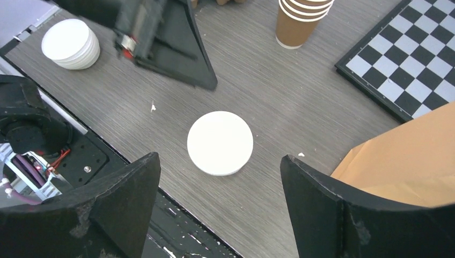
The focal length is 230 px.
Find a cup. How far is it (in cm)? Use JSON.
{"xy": [299, 18], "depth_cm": 38.0}
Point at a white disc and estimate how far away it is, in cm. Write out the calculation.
Position in the image: (220, 136)
Edge pixels: (187, 143), (252, 143)
Apparent span = 252 − 187 = 65 px
Real span ≈ 8.7 cm
Depth = focal length × real span / apparent span = 230 × 8.7 / 65 = 30.8 cm
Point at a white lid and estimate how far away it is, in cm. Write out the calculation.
Position in the image: (65, 38)
Edge pixels: (44, 54), (85, 23)
Apparent span = √((85 − 44)² + (54 − 23)²) = 51 px
Real span ≈ 9.2 cm
Depth = focal length × real span / apparent span = 230 × 9.2 / 51 = 41.5 cm
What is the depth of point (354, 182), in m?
0.28
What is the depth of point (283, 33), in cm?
43.7
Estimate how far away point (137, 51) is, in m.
0.18
